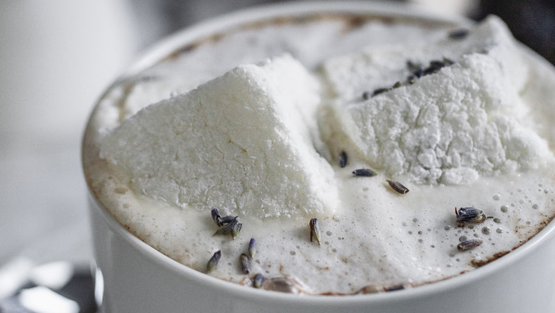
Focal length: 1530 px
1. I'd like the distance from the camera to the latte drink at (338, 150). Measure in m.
It's roughly 0.259m from the lens.
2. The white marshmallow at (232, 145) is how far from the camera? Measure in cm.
It's 25.1cm away.
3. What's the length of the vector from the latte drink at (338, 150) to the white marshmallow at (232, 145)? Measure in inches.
The distance is about 0.8in.
